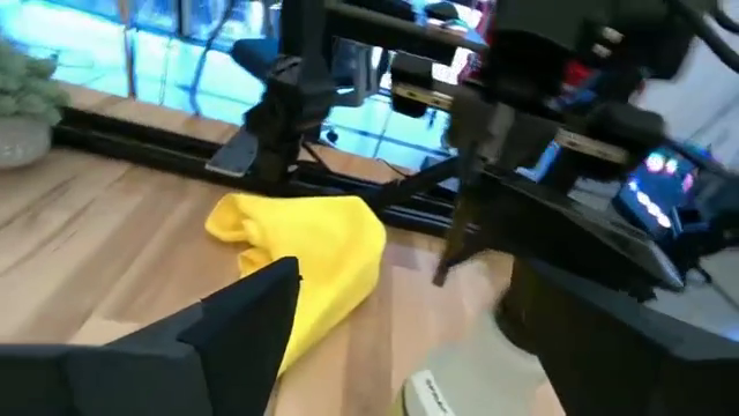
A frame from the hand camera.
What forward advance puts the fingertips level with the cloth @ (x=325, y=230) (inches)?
11.1
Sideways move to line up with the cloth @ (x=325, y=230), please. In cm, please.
left: 6.4
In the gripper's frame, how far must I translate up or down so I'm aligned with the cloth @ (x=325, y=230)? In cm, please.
down: 10.3
